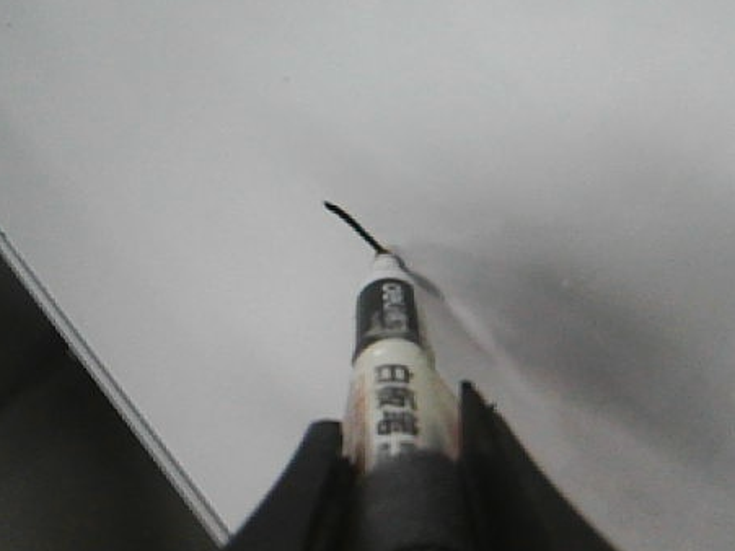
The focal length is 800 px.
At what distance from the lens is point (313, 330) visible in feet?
0.834

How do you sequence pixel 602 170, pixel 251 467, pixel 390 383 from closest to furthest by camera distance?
pixel 390 383 → pixel 602 170 → pixel 251 467

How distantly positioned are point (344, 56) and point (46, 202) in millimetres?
236

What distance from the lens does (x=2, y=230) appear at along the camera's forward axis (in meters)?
0.464

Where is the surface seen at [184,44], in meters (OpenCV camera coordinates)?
(-0.054, -0.069, 0.240)

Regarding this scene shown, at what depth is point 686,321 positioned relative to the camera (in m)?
0.154

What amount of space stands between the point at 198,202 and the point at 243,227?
2.5cm

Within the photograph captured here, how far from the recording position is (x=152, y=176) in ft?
0.952

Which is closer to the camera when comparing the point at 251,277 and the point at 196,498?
the point at 251,277

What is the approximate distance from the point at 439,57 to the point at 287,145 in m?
0.066

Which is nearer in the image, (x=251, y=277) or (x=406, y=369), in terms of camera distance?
(x=406, y=369)

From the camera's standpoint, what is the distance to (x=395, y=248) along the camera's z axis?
0.211 metres

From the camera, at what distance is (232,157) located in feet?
0.812

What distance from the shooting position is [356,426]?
110mm

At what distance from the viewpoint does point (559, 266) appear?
17.3cm

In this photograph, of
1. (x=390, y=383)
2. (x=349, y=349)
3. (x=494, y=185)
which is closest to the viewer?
(x=390, y=383)

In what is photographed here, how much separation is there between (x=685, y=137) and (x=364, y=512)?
9.4cm

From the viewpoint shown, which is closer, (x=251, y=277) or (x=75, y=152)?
(x=251, y=277)

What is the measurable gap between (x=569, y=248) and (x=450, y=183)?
0.033m

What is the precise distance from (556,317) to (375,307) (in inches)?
1.96

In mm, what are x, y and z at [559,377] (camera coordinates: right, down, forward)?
(45, 24, 185)

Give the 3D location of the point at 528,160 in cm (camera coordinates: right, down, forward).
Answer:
(3.4, -2.4, 16.7)

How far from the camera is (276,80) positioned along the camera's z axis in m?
0.217
